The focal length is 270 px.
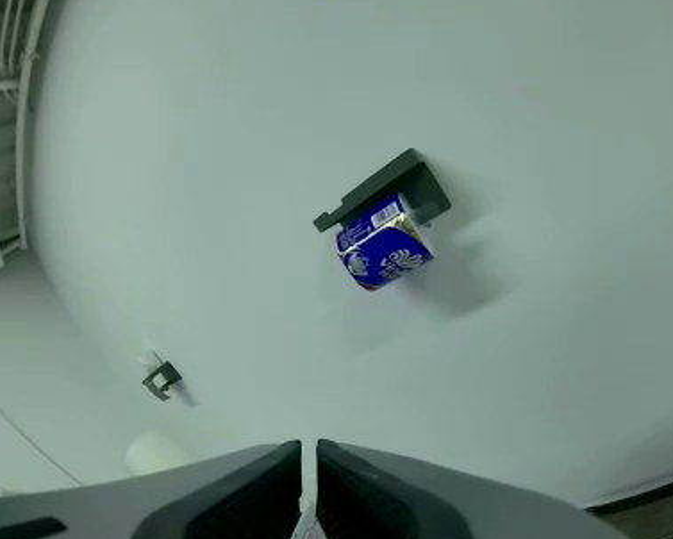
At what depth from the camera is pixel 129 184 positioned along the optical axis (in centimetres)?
67.7

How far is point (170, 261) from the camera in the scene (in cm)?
71.9

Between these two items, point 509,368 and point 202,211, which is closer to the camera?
point 509,368

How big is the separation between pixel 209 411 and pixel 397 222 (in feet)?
3.725

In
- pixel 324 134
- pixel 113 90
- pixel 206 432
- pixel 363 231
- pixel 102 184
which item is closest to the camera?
pixel 363 231

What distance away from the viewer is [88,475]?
101.3 centimetres

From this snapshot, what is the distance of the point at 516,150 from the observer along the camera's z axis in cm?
34.3

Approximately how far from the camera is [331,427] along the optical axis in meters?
0.708

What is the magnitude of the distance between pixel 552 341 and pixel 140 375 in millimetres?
1764

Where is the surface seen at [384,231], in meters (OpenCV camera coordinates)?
(0.059, -0.047, 0.329)

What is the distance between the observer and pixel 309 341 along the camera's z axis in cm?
61.7

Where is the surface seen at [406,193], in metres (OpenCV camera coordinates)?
(0.110, -0.121, 0.423)

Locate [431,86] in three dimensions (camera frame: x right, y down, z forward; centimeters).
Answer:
(14.0, -26.9, 35.7)

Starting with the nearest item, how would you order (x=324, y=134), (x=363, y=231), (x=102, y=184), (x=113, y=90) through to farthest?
(x=363, y=231)
(x=324, y=134)
(x=113, y=90)
(x=102, y=184)

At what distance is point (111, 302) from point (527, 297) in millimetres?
1509

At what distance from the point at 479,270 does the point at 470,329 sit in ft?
0.368

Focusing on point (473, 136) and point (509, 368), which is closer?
point (473, 136)

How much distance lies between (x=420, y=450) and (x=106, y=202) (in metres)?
1.283

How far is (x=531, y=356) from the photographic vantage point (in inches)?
16.69

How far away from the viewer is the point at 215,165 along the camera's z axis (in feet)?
1.787

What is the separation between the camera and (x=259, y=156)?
50.0 cm

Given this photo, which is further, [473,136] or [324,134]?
[324,134]

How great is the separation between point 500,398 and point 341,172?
53.8 cm
